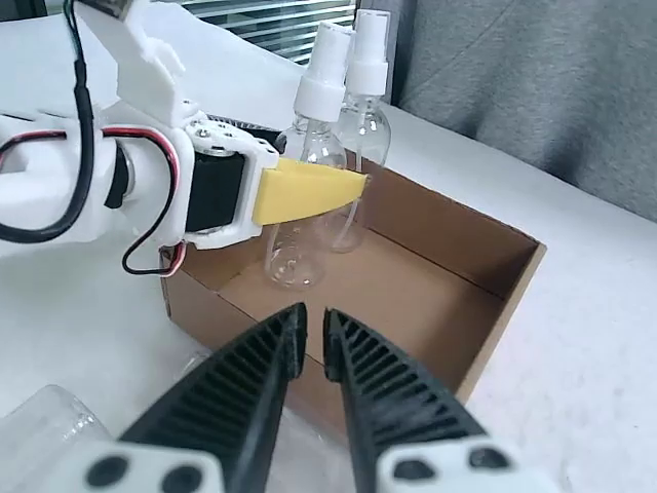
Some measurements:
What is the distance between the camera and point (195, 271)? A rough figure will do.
Roughly 26 cm.
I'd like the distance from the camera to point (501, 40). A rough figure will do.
Roughly 43 cm.
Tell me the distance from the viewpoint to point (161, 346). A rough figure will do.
Roughly 24 cm.
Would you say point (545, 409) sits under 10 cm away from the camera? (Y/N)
N.
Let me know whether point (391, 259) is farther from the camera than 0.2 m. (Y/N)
Y.
